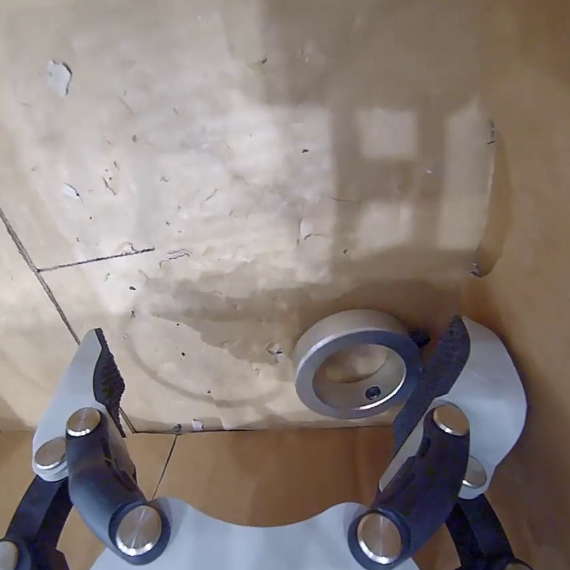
Question: Tell me if the round flange located at (338, 332) is wider than 2 cm. True or false?
Answer: True.

